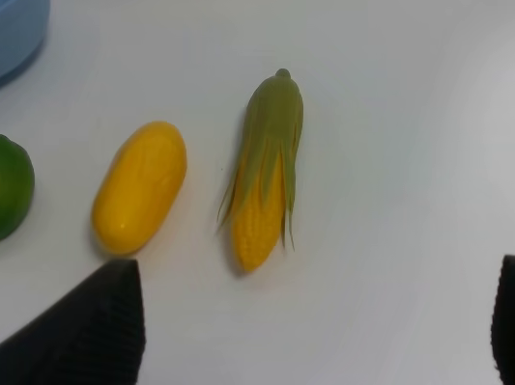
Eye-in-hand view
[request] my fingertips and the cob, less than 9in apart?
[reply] no
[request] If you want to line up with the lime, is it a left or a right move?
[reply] left
